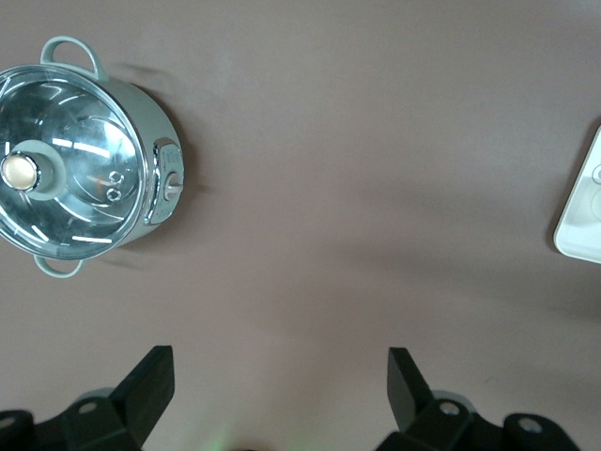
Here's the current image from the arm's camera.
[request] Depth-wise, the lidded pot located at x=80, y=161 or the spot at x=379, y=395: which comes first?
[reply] The lidded pot located at x=80, y=161.
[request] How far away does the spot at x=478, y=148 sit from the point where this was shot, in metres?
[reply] 0.55 m.
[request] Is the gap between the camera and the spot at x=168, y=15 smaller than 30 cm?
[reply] No.
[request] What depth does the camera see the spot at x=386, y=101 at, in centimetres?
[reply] 54 cm.
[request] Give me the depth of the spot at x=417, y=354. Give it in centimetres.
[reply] 64 cm.
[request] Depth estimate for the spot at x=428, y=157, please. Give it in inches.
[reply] 22 in.
